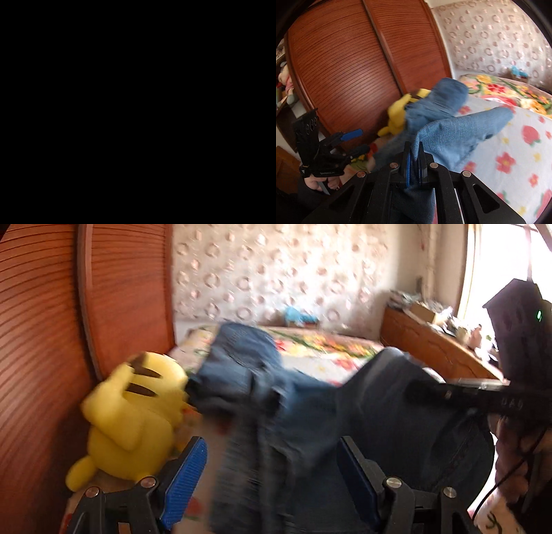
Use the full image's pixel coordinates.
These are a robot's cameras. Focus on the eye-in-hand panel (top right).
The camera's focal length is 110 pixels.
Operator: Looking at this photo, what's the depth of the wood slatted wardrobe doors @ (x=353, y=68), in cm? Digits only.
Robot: 62.8
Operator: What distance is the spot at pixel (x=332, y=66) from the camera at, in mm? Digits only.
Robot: 522
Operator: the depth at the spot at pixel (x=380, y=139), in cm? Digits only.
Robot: 75.6
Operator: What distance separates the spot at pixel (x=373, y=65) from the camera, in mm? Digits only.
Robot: 710
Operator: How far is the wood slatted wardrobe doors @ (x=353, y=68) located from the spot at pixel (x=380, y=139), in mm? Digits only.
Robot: 553
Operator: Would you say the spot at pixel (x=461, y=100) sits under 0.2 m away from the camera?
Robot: no
